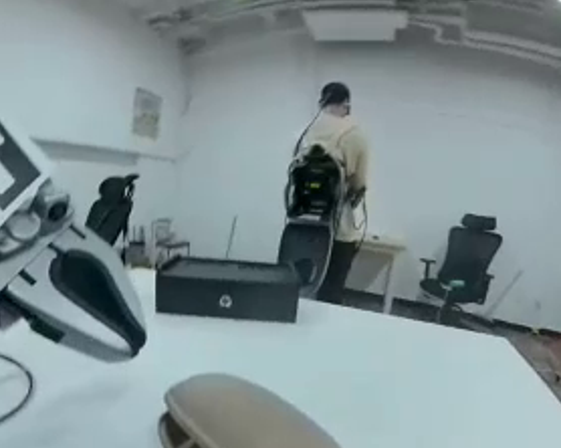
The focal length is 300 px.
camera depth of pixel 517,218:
274 centimetres.
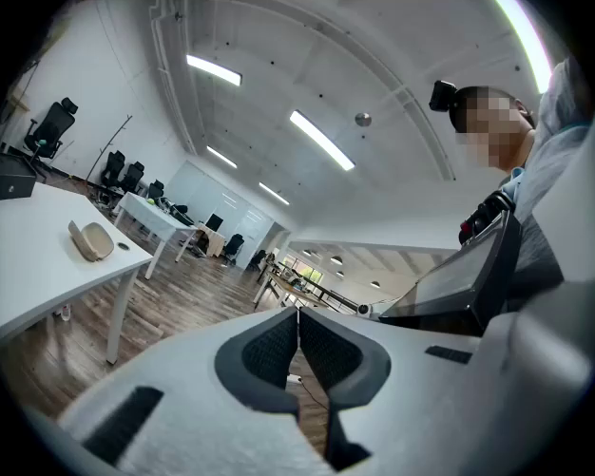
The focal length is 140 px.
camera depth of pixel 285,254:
544 centimetres.
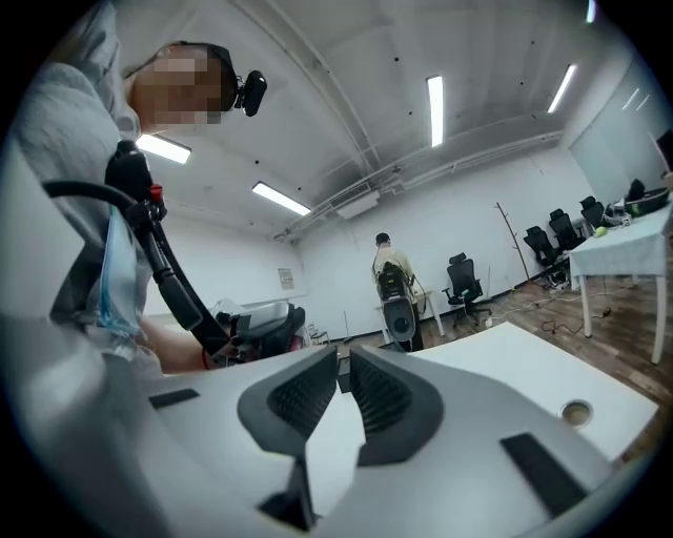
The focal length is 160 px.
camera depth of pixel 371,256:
352 centimetres.
